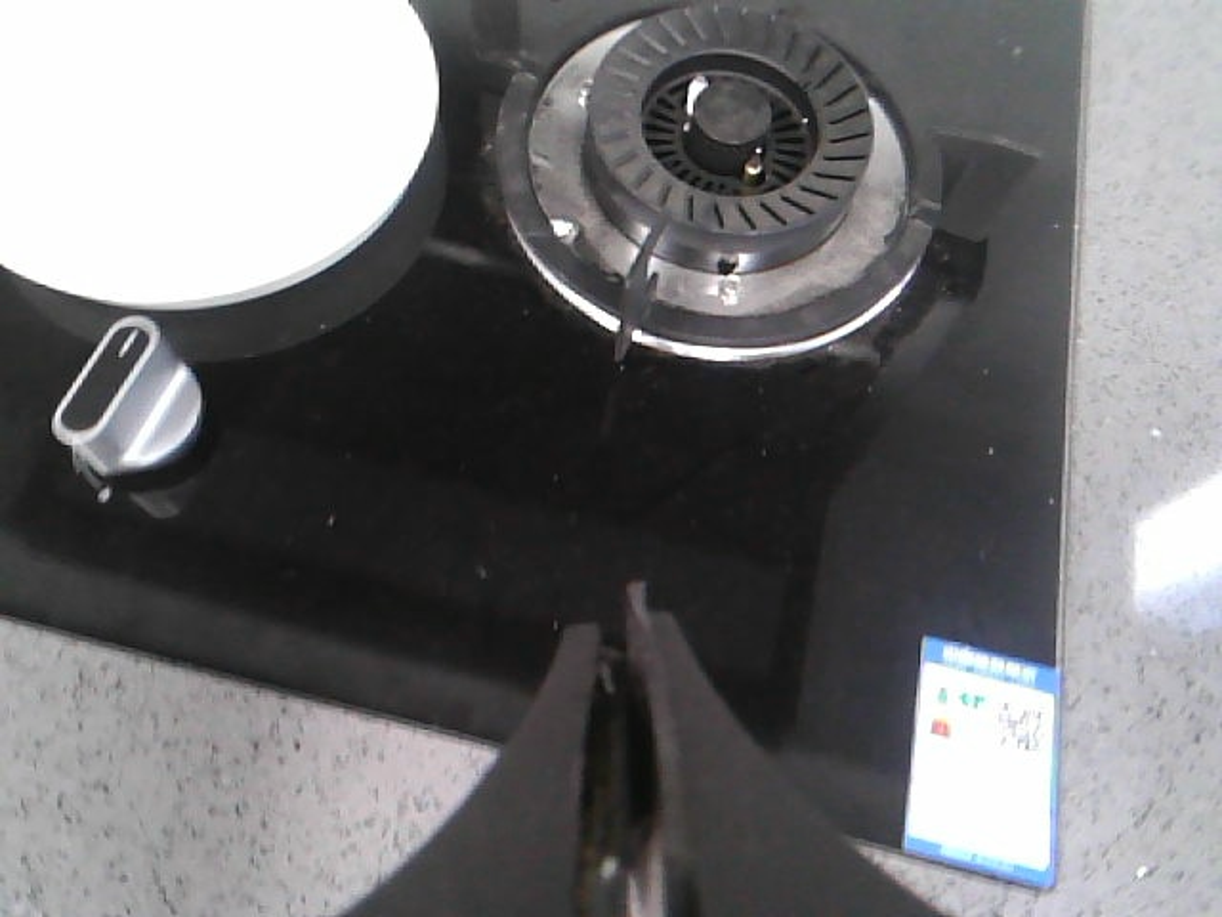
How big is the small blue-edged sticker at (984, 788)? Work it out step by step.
Actual size ~ 6.8 cm
Edges: (977, 872), (998, 653)
Apparent size = sqrt((998 - 977)**2 + (872 - 653)**2) = 220 px
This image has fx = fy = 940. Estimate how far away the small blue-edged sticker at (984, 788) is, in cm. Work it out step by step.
Depth = focal length * actual size / apparent size = 940 * 6.8 / 220 = 29.1 cm
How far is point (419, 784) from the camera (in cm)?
28.9
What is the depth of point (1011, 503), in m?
0.339
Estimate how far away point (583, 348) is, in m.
0.353
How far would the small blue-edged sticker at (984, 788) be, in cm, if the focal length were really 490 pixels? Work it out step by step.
Depth = focal length * actual size / apparent size = 490 * 6.8 / 220 = 15.1 cm
